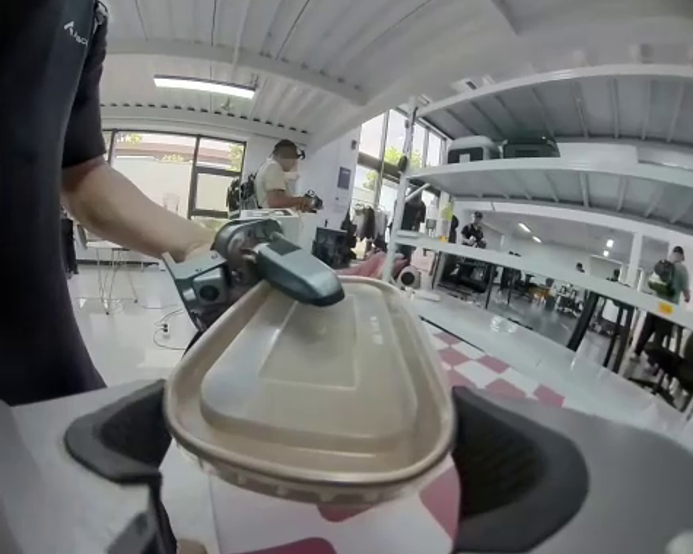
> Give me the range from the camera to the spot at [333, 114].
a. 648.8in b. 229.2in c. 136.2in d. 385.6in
c
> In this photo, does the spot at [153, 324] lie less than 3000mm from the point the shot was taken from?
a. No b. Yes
b
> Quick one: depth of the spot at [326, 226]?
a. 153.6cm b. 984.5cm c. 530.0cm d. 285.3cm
c
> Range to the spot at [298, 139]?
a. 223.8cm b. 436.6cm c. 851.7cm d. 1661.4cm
b
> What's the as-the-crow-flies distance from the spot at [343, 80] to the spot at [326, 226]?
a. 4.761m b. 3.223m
b
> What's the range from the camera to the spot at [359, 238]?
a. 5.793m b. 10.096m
a
